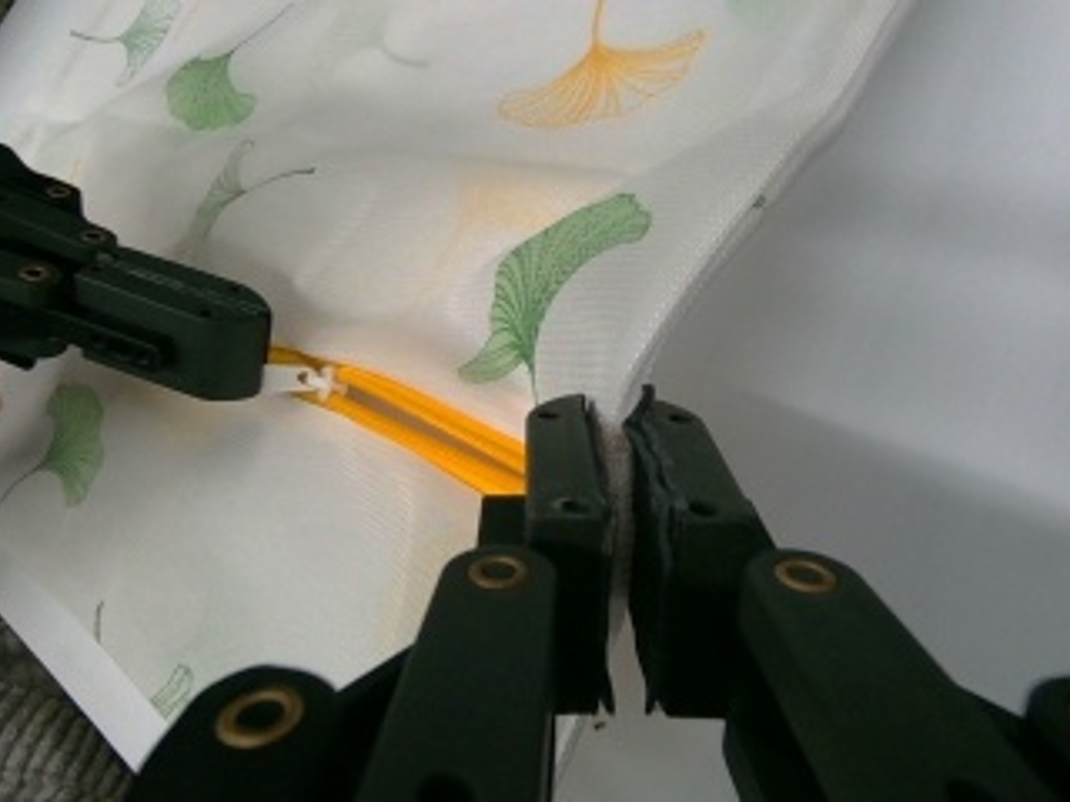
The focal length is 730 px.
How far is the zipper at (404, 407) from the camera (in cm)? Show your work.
Actual size ≈ 1.3 cm
Endpoints: (389, 438), (413, 390)
Apparent size = √((413 - 389)² + (438 - 390)²) = 54 px
Distance = focal length × actual size / apparent size = 730 × 1.3 / 54 = 17.6 cm
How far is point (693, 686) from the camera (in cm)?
7.5
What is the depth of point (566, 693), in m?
0.074
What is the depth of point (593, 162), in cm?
18.3
